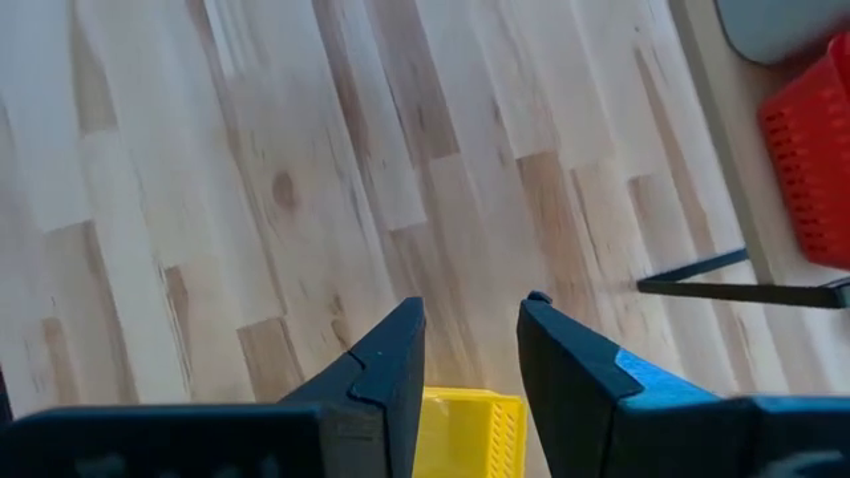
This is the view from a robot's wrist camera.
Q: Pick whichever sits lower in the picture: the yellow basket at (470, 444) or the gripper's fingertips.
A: The yellow basket at (470, 444)
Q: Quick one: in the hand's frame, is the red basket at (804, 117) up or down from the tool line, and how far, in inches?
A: Up 1.5 inches
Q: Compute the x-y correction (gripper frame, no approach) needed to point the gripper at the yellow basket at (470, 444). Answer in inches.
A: Right 0.8 inches / down 8.6 inches
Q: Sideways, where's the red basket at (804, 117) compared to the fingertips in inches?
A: Right 6.5 inches
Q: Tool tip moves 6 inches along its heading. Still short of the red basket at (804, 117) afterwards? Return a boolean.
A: False
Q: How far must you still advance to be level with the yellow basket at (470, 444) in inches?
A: 6.7 inches
